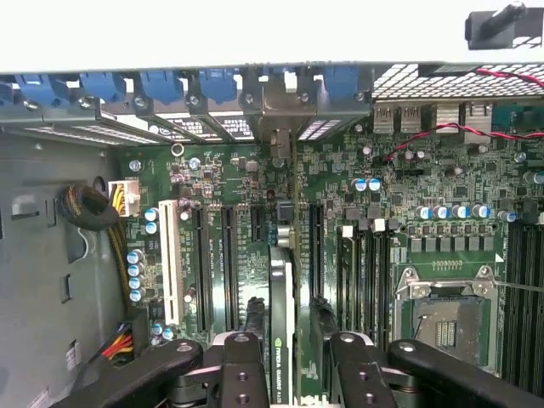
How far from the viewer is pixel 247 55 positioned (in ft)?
0.27

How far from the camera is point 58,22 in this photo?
0.08m

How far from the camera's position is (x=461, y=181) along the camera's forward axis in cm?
23.5

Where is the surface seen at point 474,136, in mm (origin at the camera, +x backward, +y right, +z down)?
(-204, 125, -44)

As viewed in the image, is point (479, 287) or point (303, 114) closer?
point (303, 114)

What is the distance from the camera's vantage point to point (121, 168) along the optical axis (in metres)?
0.23

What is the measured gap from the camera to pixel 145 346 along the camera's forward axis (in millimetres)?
233

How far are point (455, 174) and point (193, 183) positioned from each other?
0.18 m

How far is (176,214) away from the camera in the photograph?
229 mm

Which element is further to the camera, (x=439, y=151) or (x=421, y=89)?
(x=439, y=151)

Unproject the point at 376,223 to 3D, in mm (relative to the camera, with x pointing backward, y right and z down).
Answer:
(-219, 69, 10)

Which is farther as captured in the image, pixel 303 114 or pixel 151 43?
pixel 303 114

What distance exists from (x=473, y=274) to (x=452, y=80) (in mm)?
150

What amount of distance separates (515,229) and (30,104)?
29.2cm

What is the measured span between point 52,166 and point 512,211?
0.29 m

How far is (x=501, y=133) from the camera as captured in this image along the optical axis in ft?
0.69

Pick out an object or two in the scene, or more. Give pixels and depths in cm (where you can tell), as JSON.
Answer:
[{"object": "green motherboard", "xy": [441, 196], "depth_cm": 23.6}, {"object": "gpu", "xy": [280, 320]}]

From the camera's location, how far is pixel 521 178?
23.5 cm
